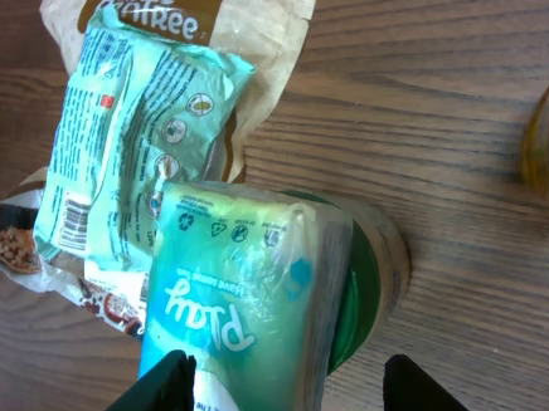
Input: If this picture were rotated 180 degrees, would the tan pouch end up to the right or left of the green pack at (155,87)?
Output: Left
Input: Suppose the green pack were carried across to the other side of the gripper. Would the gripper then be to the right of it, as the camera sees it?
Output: No
